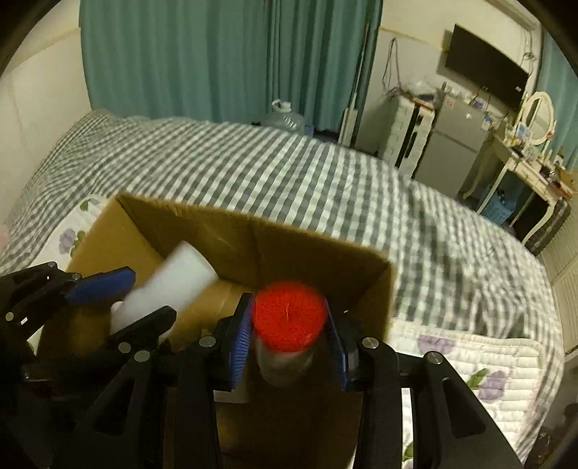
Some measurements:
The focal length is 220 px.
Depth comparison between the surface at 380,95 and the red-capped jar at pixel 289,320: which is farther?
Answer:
The farther one is the surface at 380,95.
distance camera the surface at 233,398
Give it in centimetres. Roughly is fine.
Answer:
I'd estimate 14 centimetres.
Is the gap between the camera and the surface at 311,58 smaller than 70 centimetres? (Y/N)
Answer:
N
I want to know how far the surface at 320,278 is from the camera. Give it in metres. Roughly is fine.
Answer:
Maybe 0.15 metres.
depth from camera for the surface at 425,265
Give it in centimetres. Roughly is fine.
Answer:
It's about 22 centimetres away.
